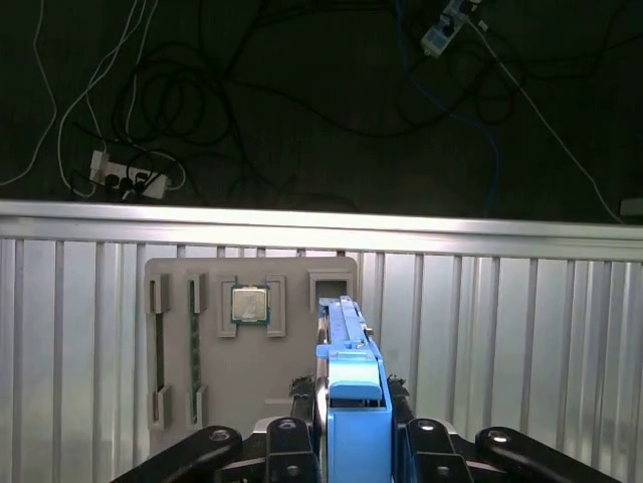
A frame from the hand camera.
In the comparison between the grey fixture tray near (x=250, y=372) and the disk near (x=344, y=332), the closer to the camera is the disk.
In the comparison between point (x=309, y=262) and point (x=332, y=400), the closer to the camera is point (x=332, y=400).
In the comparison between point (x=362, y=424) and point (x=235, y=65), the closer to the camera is point (x=362, y=424).
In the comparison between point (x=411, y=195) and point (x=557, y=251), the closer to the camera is point (x=557, y=251).
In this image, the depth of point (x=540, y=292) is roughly 40 cm.
